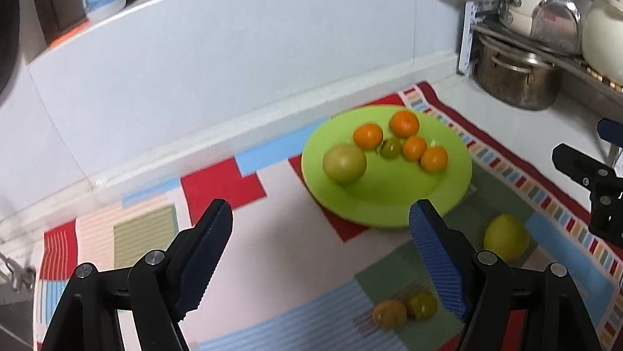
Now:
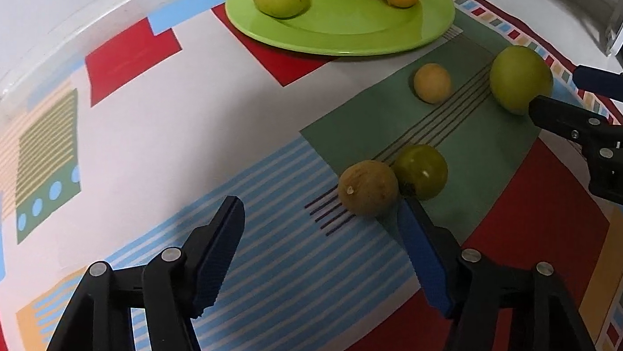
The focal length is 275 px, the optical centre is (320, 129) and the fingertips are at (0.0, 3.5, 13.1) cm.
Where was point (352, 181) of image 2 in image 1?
[381, 311]
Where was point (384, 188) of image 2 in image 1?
[398, 316]
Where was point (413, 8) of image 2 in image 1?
[441, 174]
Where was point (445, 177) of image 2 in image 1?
[435, 310]
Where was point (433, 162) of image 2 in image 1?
[428, 303]
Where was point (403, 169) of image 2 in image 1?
[411, 305]
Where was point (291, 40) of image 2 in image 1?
[350, 209]
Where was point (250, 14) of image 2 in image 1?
[320, 177]
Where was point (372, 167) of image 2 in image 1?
[393, 304]
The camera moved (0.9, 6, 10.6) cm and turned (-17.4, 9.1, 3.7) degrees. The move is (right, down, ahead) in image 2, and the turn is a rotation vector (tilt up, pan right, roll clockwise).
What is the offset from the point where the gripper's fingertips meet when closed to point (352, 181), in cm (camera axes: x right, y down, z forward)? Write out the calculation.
In image 1: (381, 311)
Lens distortion: too large to triangulate
Depth by eye ≈ 12.2 cm
Right of the camera = (x − centre x) × depth / focal length = (352 − 320) × 12.2 / 275 = 1.4 cm
Down from the camera = (y − centre y) × depth / focal length = (181 − 129) × 12.2 / 275 = 2.3 cm
From the fingertips = (right, down, depth) − fingertips = (1.4, 2.3, 12.2) − (0.0, 3.5, 13.1) = (1.4, -1.2, -0.9) cm
Is that point where the fingertips would close? maybe
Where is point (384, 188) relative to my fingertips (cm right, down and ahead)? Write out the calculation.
In image 1: (398, 316)
Lens distortion: too large to triangulate
Depth by eye ≈ 11.8 cm
Right of the camera = (x − centre x) × depth / focal length = (384 − 320) × 11.8 / 275 = 2.7 cm
Down from the camera = (y − centre y) × depth / focal length = (188 − 129) × 11.8 / 275 = 2.5 cm
From the fingertips = (right, down, depth) − fingertips = (2.7, 2.5, 11.8) − (0.0, 3.5, 13.1) = (2.7, -1.0, -1.3) cm
Is that point where the fingertips would close? maybe
